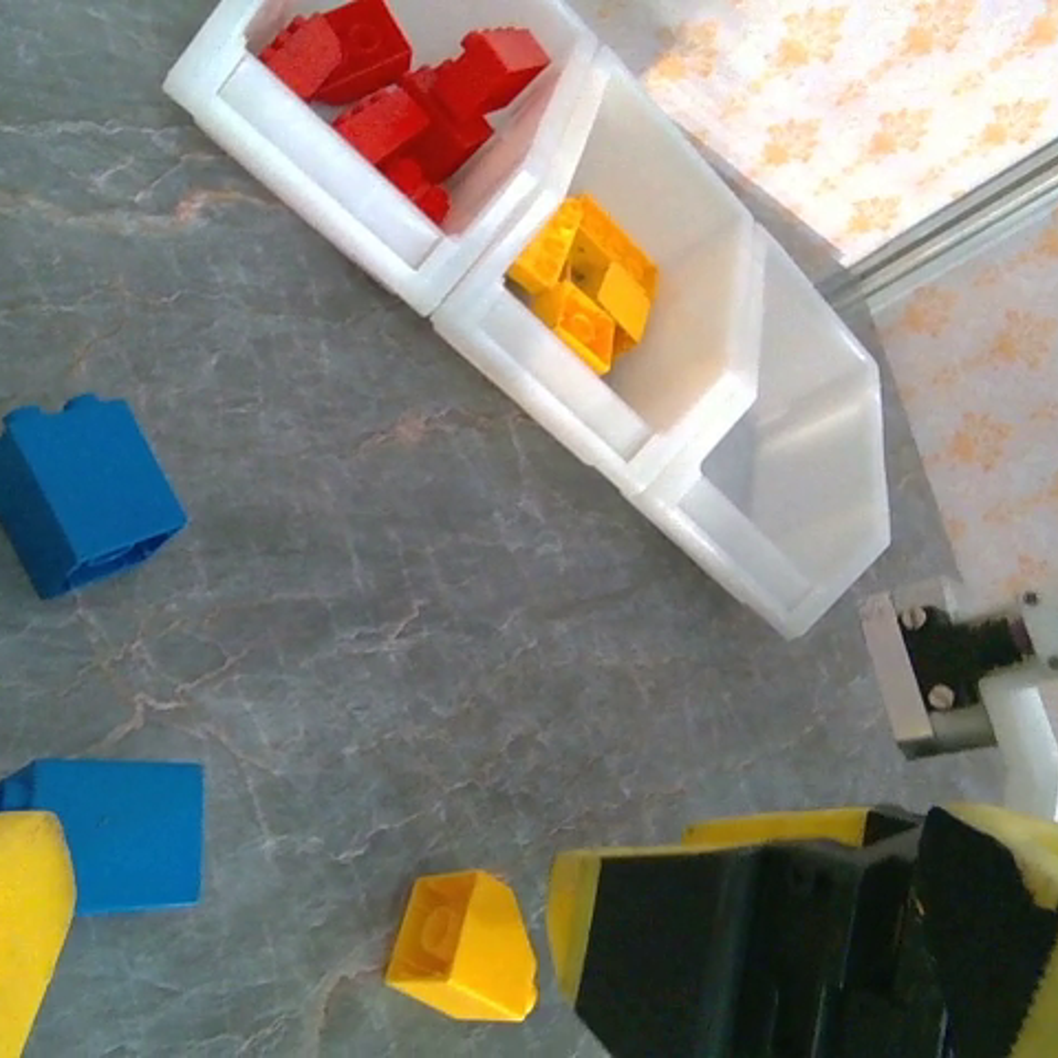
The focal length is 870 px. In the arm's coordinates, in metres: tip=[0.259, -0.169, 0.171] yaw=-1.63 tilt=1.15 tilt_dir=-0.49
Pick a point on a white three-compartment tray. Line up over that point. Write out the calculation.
White three-compartment tray: at (699, 424)
Spot straight below the gripper: (25, 944)
Gap right in the image ~ 0.205 m
Gap up in the image ~ 0.209 m
Image right, in the arm's axes = (cos(yaw), sin(yaw)) = (cos(-1.63), sin(-1.63)) = (-0.059, -0.998)
Image up, in the arm's axes = (-sin(yaw), cos(yaw)) = (0.998, -0.059)
Move = gap right * image right + gap up * image up = 0.205 * (-0.059, -0.998) + 0.209 * (0.998, -0.059) = (0.196, -0.217) m
Target = tip + move = (0.259, -0.169) + (0.196, -0.217) = (0.455, -0.386) m
Distance to move = sqrt(0.196**2 + (-0.217)**2) = 0.292 m
Lined up to begin with (within 0.02 m)? 0.292 >= 0.02, so no
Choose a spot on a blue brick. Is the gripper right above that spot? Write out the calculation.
Blue brick: at (78, 490)
Spot straight below the gripper: (25, 944)
Gap right in the image ~ -0.022 m (measured parallel to the ground, though from here the point appears right of the landing spot)
Gap up in the image ~ 0.099 m
Image right, in the arm's axes = (cos(yaw), sin(yaw)) = (cos(-1.63), sin(-1.63)) = (-0.059, -0.998)
Image up, in the arm's axes = (-sin(yaw), cos(yaw)) = (0.998, -0.059)
Move = gap right * image right + gap up * image up = -0.022 * (-0.059, -0.998) + 0.099 * (0.998, -0.059) = (0.100, 0.016) m
Target = tip + move = (0.259, -0.169) + (0.100, 0.016) = (0.359, -0.153) m
Distance to move = sqrt(0.100**2 + 0.016**2) = 0.101 m
Lined up (within 0.02 m)? 0.101 >= 0.02, so no
